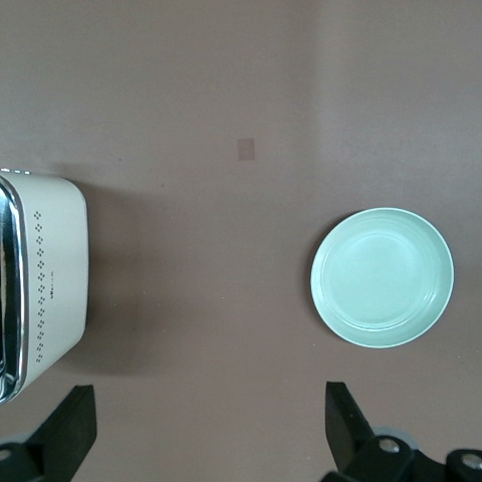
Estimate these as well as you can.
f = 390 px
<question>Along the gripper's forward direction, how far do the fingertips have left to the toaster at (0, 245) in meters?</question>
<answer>0.218</answer>
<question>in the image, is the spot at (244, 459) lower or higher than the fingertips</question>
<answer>Lower</answer>
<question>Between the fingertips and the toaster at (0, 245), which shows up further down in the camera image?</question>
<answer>The fingertips</answer>
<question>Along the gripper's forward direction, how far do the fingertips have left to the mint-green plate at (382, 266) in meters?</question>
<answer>0.390</answer>
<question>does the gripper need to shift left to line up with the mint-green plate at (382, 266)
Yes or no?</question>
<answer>No</answer>
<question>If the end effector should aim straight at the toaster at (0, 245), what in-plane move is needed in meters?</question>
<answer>left: 0.222; up: 0.043</answer>
